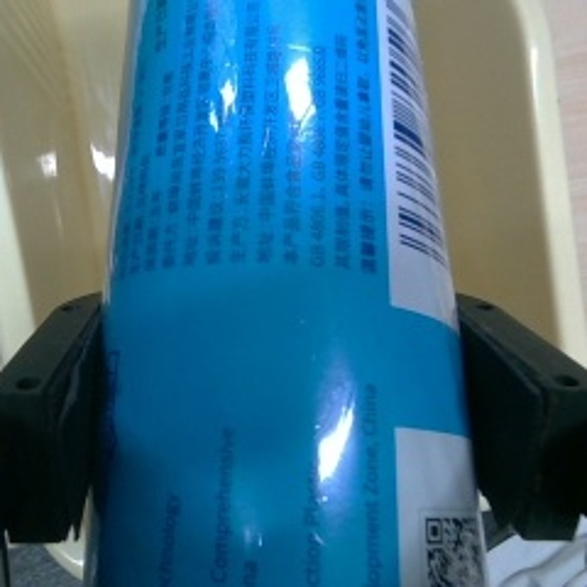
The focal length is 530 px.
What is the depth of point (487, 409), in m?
0.080
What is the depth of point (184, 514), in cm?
6.5
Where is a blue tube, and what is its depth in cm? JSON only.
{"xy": [287, 478], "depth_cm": 6.3}
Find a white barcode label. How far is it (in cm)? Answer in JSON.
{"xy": [419, 267], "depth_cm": 7.6}
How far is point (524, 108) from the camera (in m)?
0.156
